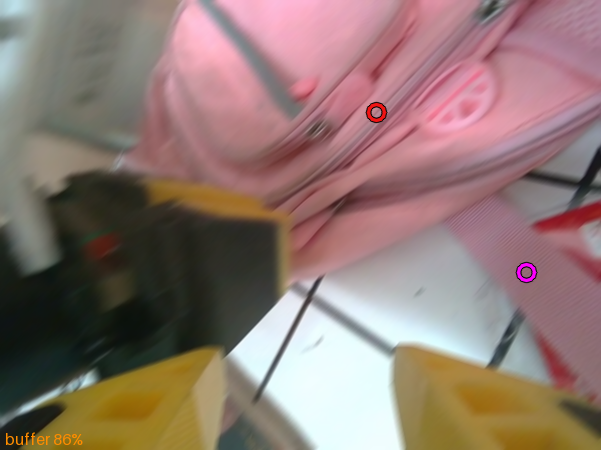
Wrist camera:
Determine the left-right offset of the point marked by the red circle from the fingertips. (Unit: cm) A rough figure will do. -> About 3 centimetres right.
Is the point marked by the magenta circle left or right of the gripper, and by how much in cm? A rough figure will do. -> It comes to 9 centimetres right.
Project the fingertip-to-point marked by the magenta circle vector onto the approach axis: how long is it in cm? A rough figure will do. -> Approximately 6 centimetres.
